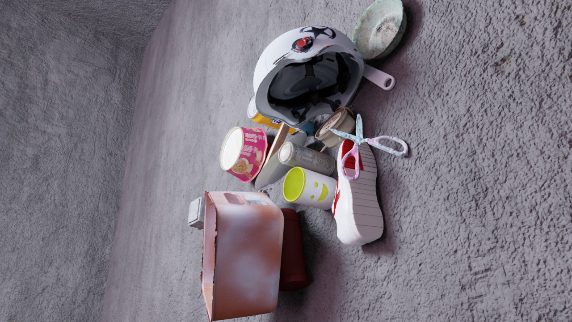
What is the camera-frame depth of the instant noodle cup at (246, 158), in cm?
124.2
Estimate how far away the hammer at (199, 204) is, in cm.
114.2
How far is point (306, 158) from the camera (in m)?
0.943
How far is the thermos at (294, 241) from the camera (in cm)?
98.4
